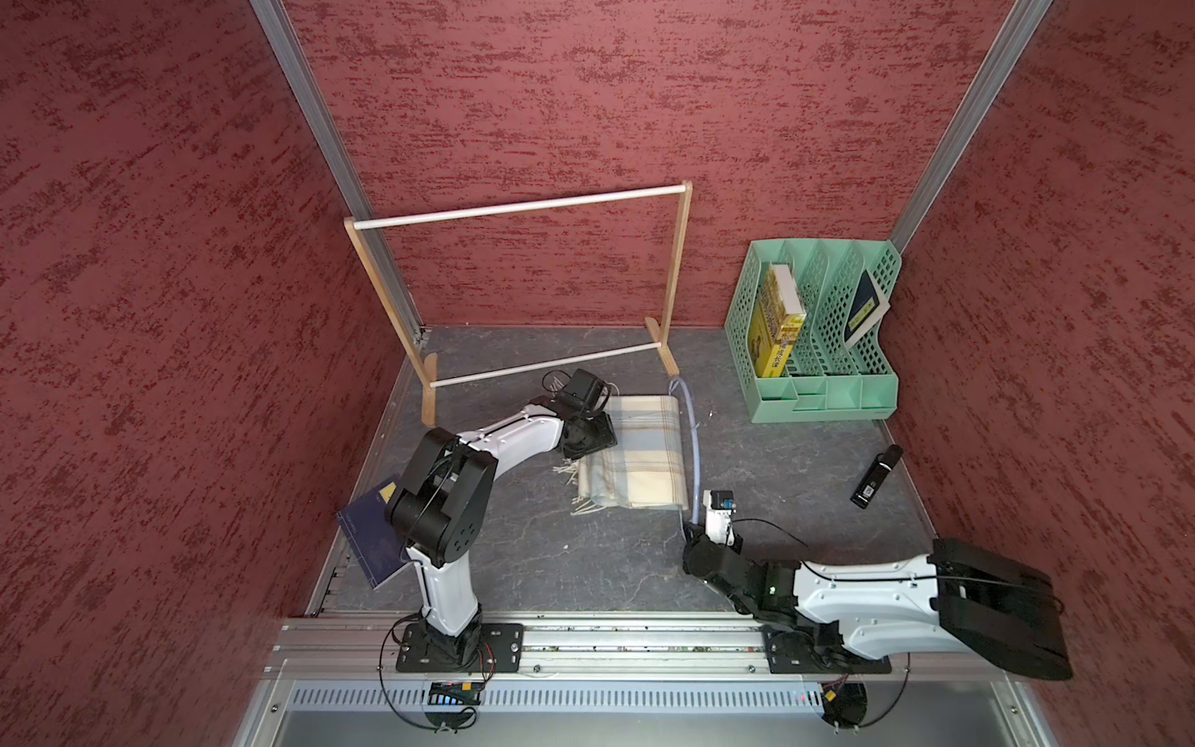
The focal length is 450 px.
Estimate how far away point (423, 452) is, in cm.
51.4
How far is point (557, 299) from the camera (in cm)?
119.9
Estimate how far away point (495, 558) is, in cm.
85.0
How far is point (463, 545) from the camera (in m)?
0.51
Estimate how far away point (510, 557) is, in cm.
85.2
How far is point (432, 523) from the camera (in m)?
0.49
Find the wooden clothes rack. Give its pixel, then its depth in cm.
(432, 385), 108.2 cm
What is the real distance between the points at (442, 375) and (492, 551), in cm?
47.5
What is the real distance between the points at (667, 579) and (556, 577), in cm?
20.5
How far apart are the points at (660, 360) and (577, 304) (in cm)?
27.3
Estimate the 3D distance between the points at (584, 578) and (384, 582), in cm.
35.9
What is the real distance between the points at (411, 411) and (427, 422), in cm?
6.4
